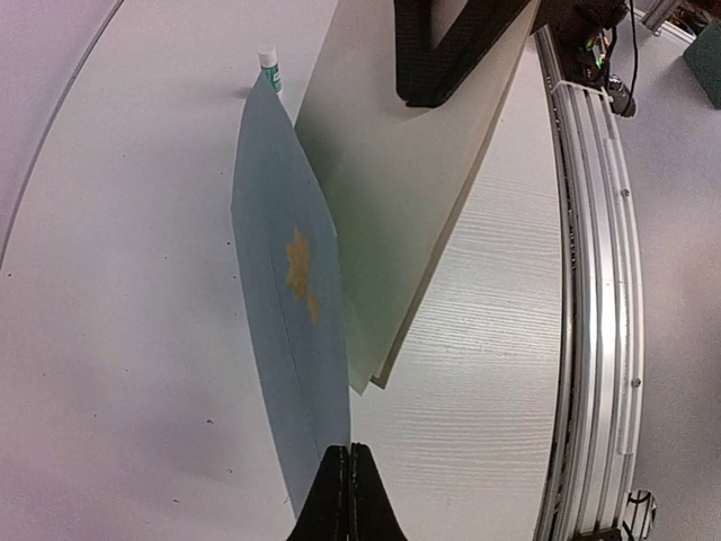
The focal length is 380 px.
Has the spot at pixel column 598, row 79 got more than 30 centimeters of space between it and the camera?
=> yes
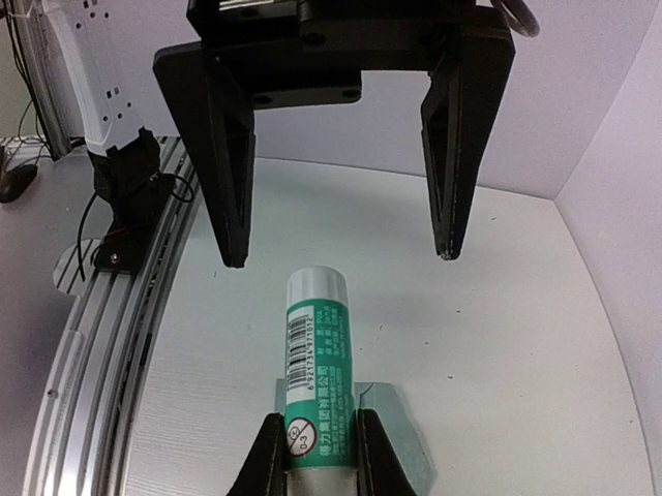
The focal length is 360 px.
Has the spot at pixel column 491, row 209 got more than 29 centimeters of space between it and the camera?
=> yes
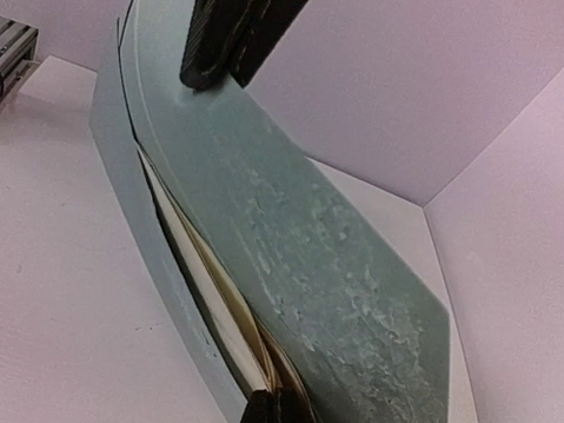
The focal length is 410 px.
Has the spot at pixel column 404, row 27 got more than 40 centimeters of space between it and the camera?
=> yes
